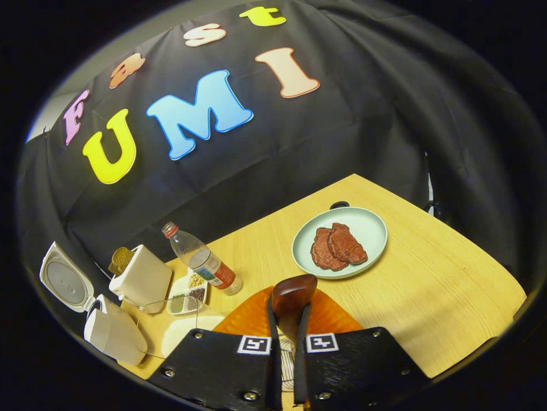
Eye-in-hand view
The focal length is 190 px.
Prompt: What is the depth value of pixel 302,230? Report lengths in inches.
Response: It's roughly 17in from the lens.

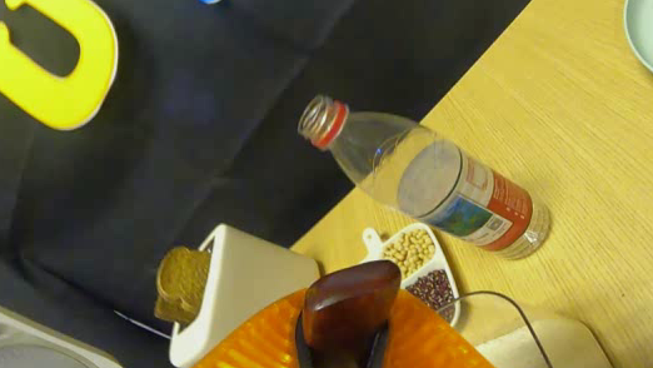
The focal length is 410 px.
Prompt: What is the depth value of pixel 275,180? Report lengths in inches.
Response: It's roughly 28in from the lens.

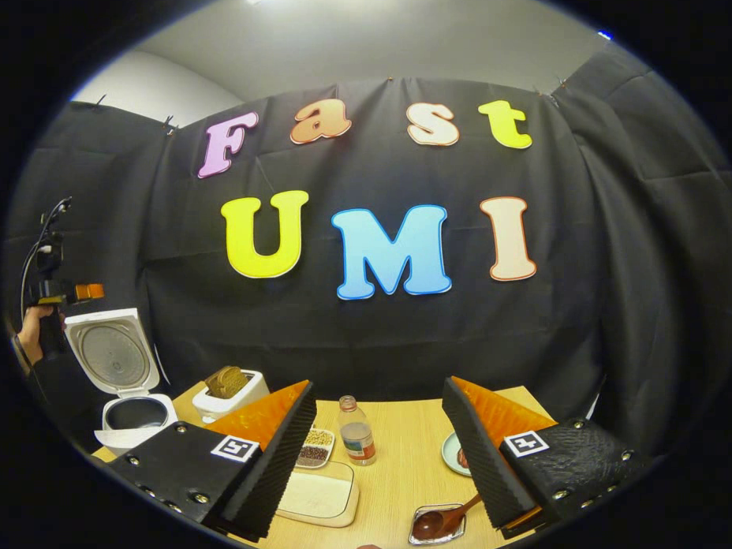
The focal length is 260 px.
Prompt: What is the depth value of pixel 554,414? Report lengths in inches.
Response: It's roughly 25in from the lens.

